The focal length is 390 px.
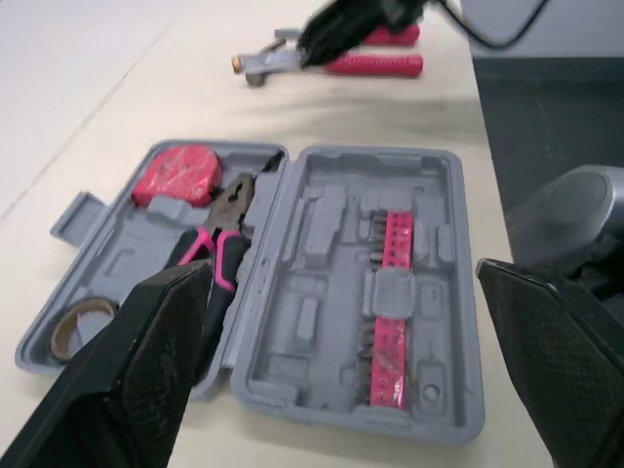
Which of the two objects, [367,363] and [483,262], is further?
[367,363]

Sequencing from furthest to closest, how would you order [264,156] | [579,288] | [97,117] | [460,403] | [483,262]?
[97,117], [264,156], [460,403], [483,262], [579,288]

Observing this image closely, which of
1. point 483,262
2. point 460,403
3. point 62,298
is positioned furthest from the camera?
point 62,298

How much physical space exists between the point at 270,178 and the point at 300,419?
169 mm

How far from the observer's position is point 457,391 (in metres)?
0.183

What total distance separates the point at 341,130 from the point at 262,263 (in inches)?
6.24

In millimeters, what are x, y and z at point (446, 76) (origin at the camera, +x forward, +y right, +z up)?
(378, 128, 160)

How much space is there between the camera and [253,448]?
0.182 m

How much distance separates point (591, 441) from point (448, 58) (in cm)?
41.2

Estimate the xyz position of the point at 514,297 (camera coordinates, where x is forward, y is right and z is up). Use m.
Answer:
(0.085, 0.044, -0.013)

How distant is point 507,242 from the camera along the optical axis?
248mm

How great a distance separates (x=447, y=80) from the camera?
37.3 cm

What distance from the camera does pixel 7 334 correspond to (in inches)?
8.93

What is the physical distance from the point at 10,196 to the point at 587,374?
39.8 centimetres

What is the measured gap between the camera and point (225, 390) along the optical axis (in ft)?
0.656

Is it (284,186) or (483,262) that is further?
(284,186)

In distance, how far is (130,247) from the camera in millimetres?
260

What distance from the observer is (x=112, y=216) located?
0.269 metres

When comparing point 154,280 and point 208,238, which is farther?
point 208,238

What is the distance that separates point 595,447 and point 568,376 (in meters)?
0.011

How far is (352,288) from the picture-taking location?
0.740 feet

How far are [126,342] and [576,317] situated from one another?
0.075m

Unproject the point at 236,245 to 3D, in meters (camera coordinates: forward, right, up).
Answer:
(0.247, -0.052, -0.005)
